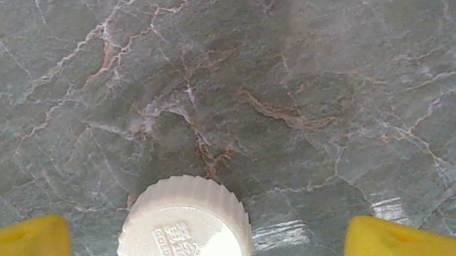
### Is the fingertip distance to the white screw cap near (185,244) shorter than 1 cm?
No

